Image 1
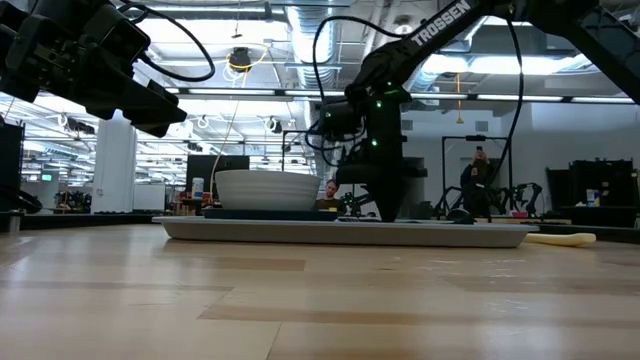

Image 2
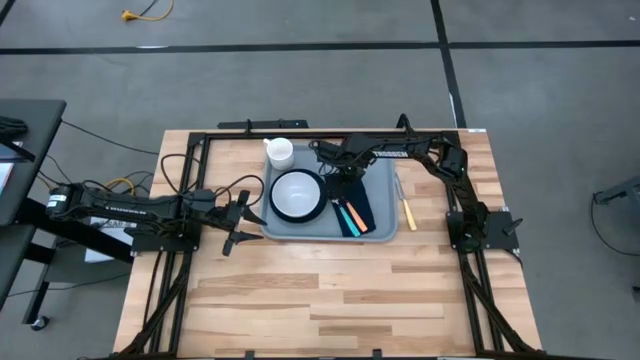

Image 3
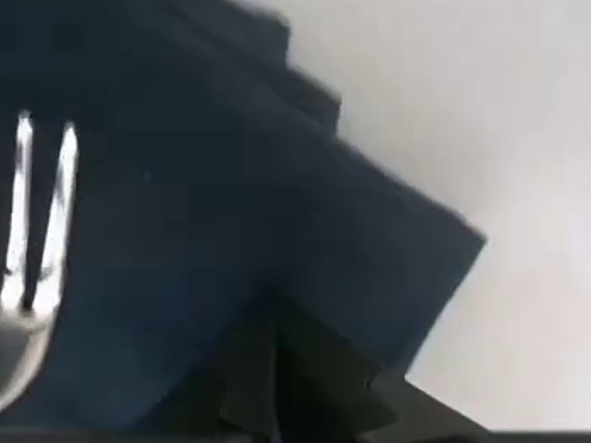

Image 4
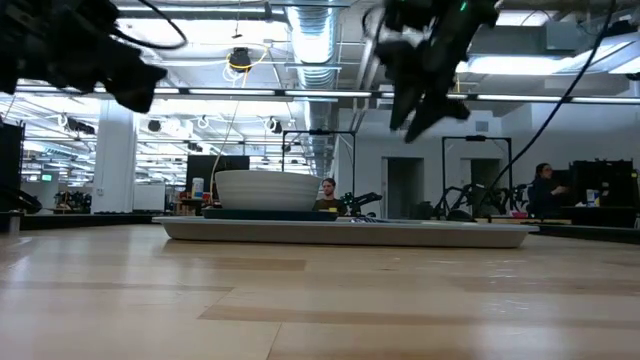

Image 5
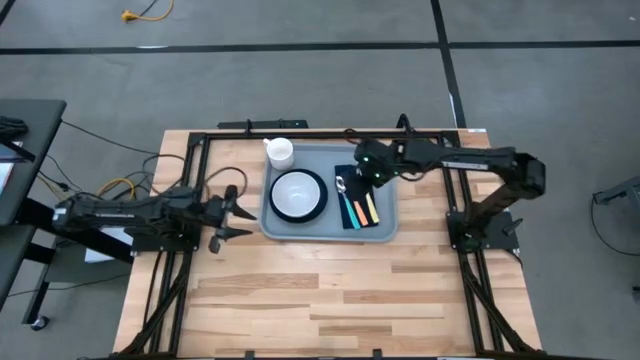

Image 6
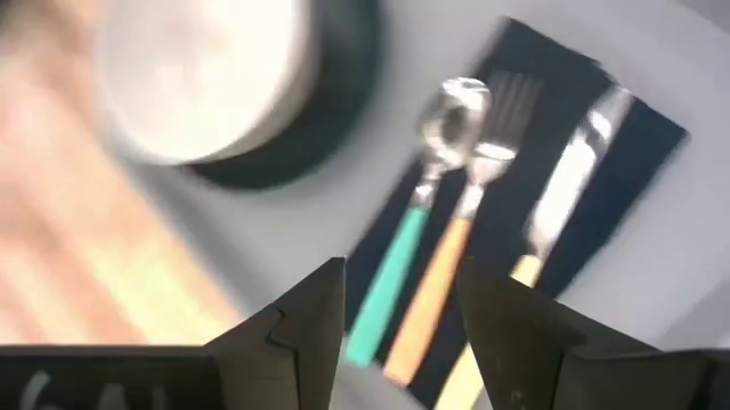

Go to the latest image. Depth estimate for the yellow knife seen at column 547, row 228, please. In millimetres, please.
210 mm

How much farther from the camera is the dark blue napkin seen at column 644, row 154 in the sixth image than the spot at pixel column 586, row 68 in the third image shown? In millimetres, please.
78 mm

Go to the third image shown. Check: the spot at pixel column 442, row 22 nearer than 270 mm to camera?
yes

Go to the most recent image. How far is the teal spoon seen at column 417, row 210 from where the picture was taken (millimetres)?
237 mm

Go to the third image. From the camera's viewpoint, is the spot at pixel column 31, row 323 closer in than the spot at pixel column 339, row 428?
no

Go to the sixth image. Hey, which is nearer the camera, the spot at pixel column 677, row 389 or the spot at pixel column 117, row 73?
the spot at pixel column 677, row 389

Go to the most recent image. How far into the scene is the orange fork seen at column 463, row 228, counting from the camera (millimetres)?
224 mm

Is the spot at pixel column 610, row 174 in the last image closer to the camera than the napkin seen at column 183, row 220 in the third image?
no

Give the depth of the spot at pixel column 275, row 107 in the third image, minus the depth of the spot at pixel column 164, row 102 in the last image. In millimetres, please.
-110 mm

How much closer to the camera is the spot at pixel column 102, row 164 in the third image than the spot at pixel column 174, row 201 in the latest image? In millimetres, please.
201 mm

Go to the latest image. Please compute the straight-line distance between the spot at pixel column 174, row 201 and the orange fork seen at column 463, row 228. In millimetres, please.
231 mm

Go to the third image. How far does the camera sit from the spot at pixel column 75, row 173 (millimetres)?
102 mm

